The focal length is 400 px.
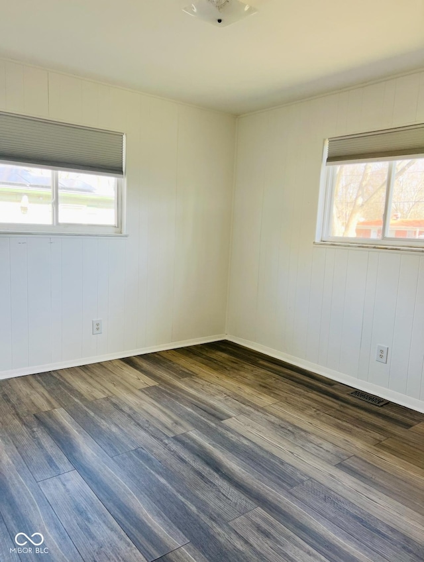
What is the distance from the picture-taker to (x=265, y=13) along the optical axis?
208 cm

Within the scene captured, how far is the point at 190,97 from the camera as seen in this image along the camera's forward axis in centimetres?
362

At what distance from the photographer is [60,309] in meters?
3.34

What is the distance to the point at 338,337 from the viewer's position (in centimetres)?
340

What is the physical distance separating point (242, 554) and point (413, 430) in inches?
61.6

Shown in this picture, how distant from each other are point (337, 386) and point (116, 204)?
2.44 m

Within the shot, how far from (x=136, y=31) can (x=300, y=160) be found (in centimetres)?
180

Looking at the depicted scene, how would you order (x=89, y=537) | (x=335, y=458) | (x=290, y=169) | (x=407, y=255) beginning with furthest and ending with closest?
(x=290, y=169), (x=407, y=255), (x=335, y=458), (x=89, y=537)

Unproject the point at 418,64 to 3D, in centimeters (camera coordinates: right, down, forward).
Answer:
(137, -143, 268)

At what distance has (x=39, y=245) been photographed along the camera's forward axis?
3.17 m

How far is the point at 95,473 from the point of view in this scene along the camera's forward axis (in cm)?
201

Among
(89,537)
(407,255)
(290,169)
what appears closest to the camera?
(89,537)

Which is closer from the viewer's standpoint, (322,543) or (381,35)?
(322,543)

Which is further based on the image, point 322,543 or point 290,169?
point 290,169

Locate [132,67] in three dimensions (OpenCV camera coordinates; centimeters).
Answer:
(-58, -154, 294)

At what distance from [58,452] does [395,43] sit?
118 inches

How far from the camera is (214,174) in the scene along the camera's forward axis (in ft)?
13.6

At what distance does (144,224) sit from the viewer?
372 centimetres

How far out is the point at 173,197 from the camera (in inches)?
153

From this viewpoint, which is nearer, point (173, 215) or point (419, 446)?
point (419, 446)

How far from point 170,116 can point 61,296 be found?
190 cm

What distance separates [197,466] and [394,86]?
2846mm

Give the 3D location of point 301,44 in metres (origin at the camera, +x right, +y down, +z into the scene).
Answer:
(0.54, -1.42, 2.43)
